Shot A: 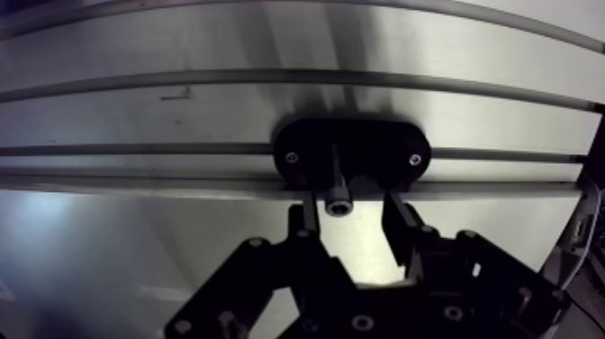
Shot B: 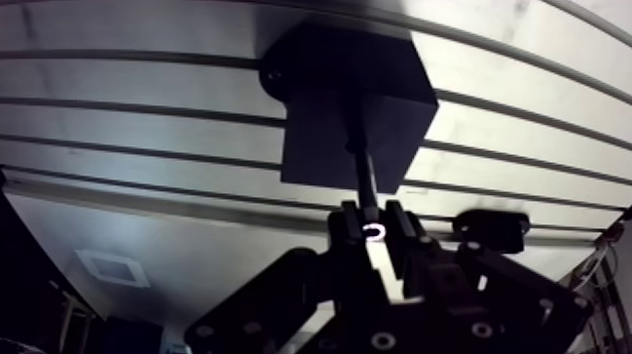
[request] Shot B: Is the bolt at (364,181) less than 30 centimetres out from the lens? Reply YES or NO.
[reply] YES
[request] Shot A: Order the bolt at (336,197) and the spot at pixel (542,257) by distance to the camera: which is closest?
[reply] The bolt at (336,197)
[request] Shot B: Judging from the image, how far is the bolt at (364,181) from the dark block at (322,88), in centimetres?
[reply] 5.0 centimetres
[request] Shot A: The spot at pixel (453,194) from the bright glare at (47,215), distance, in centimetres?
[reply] 33.7 centimetres
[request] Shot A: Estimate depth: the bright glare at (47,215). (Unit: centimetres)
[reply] 25.0 centimetres
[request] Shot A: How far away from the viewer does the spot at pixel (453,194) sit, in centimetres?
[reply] 23.5 centimetres
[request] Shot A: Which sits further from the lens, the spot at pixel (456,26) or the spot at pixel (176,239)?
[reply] The spot at pixel (176,239)
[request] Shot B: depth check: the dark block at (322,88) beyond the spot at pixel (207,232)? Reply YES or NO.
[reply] NO
